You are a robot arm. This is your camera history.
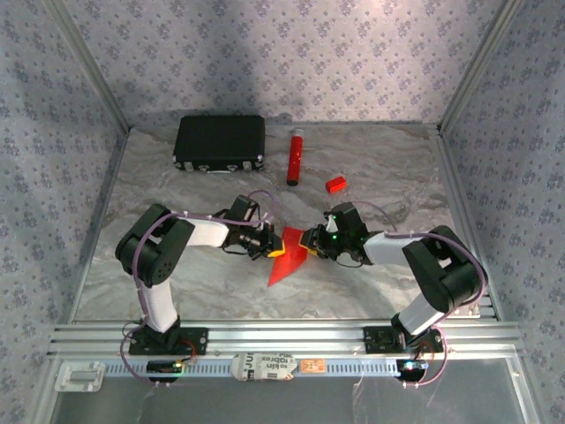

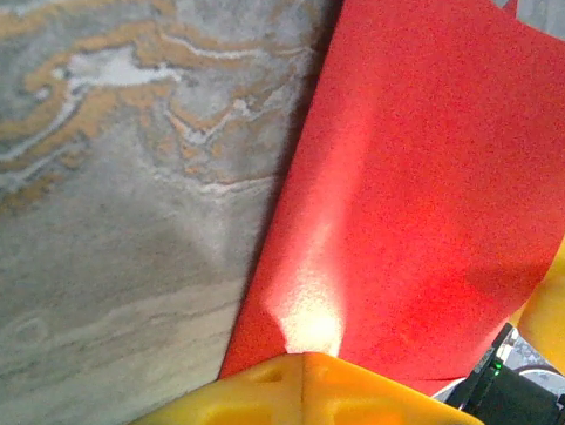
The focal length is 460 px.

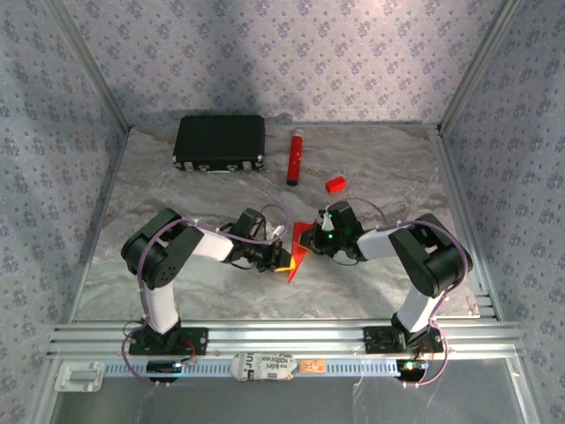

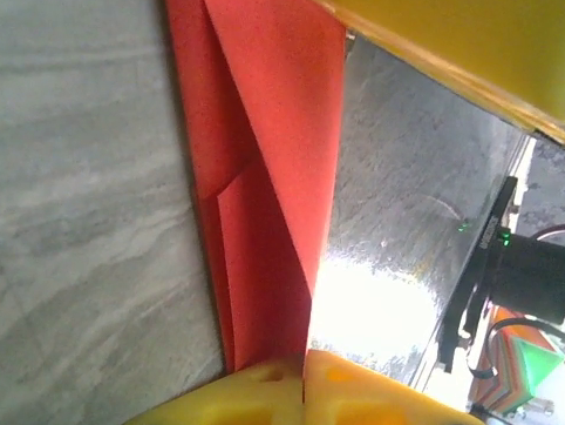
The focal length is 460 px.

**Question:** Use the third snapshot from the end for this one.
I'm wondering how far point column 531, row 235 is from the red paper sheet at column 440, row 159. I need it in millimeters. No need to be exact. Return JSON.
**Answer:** {"result_mm": 42}

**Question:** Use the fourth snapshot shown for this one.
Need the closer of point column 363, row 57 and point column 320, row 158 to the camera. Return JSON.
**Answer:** {"result": "point column 320, row 158"}

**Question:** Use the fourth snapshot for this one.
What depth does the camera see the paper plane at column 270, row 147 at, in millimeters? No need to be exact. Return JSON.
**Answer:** {"result_mm": 69}

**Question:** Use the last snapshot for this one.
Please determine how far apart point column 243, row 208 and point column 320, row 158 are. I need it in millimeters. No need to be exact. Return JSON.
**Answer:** {"result_mm": 18}

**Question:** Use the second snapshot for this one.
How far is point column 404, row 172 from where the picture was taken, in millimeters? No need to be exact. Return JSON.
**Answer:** {"result_mm": 85}

